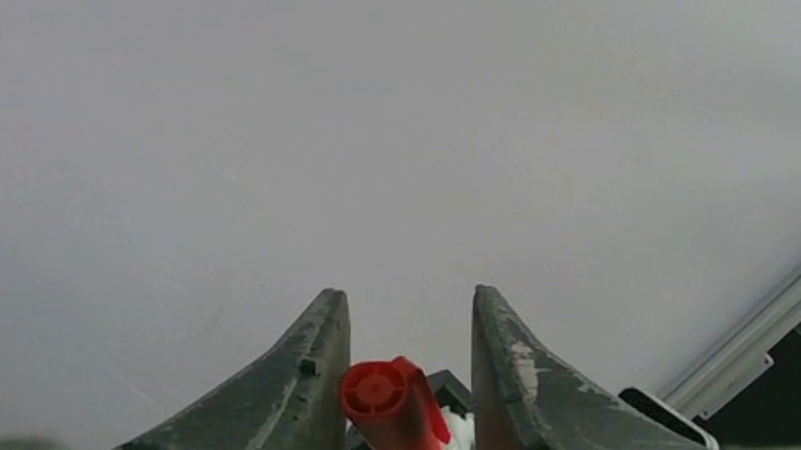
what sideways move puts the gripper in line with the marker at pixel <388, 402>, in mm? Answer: left: 3 millimeters
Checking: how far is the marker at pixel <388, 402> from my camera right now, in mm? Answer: 125 millimeters
